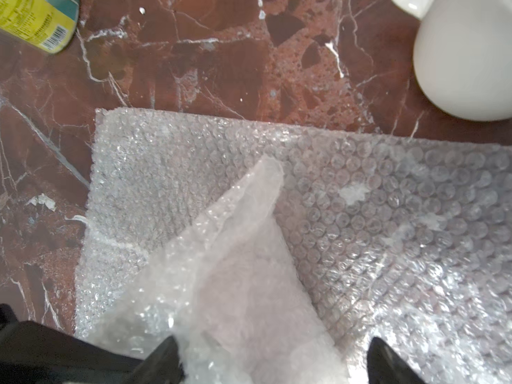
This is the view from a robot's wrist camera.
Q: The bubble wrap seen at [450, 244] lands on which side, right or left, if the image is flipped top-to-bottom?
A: Right.
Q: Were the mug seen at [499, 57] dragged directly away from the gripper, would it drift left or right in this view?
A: Right.
